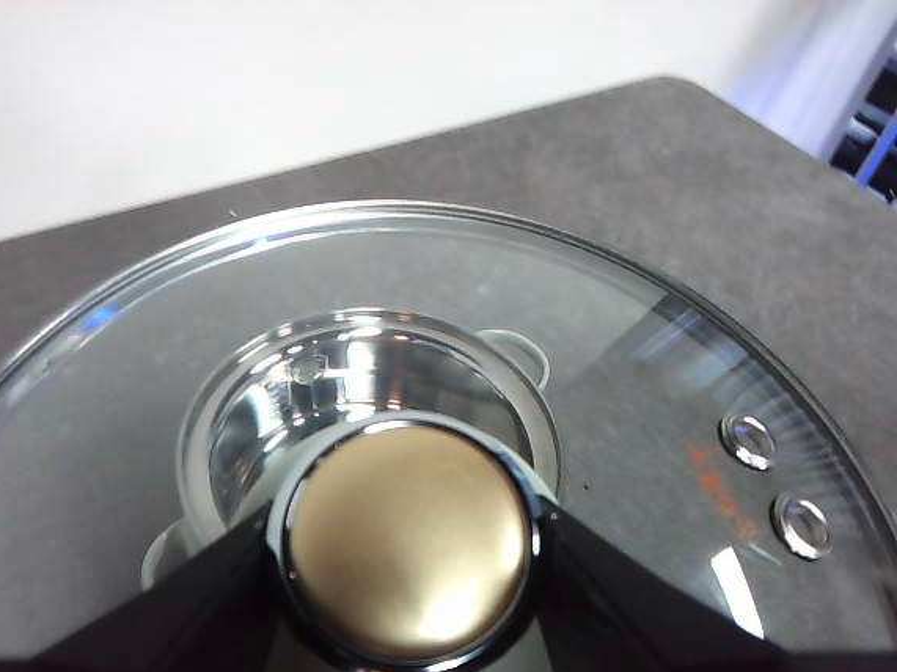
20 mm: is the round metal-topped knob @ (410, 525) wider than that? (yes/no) yes
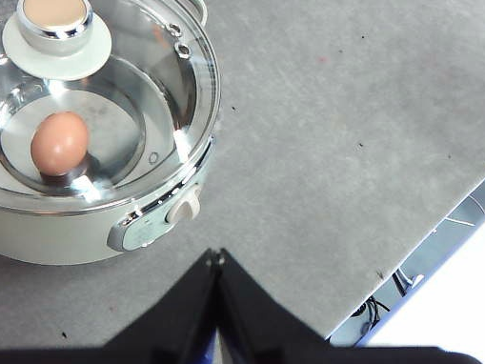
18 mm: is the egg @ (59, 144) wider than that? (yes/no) yes
